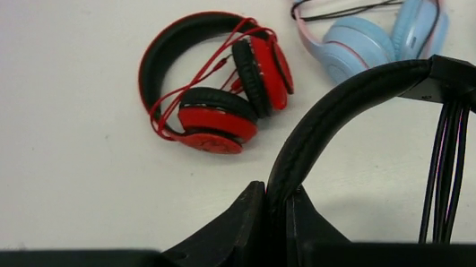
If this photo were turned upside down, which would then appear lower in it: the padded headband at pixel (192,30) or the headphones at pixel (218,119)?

the padded headband

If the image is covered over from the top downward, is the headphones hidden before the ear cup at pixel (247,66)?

no

